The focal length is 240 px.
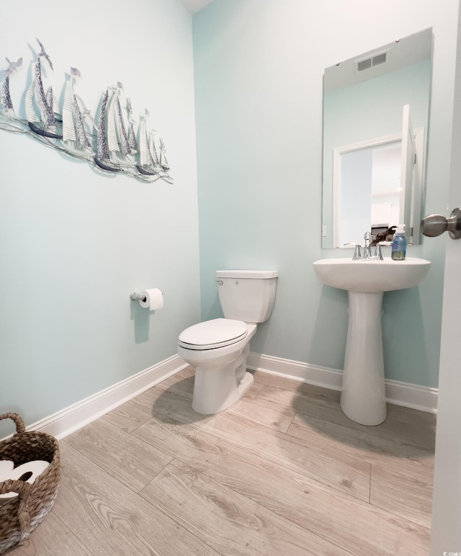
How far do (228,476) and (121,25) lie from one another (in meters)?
2.23

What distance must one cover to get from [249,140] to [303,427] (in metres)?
1.70

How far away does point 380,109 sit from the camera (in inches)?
48.2

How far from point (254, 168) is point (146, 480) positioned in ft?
5.58

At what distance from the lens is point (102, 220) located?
4.08 feet

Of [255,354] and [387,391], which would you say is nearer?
[387,391]

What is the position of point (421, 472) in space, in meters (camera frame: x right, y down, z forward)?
(0.71, 0.72, 0.88)

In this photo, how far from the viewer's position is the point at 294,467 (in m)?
0.91

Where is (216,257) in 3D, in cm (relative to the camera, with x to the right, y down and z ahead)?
(-11, -16, 181)

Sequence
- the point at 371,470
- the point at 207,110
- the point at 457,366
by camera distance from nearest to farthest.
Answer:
the point at 457,366 < the point at 371,470 < the point at 207,110

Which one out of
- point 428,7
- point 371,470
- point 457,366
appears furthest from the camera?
point 428,7

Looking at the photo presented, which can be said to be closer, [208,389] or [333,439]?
[333,439]

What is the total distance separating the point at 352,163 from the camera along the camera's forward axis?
133cm

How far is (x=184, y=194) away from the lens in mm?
1742

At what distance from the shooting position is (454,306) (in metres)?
0.40

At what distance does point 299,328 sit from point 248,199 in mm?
925

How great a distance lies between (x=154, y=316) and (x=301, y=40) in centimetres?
185

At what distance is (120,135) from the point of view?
4.24 ft

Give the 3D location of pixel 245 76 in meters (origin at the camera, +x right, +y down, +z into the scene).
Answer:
(0.10, -1.32, 1.55)

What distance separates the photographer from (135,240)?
1.41 m

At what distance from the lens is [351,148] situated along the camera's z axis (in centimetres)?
131

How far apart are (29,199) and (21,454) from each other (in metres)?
1.02

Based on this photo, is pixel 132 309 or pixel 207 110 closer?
pixel 132 309
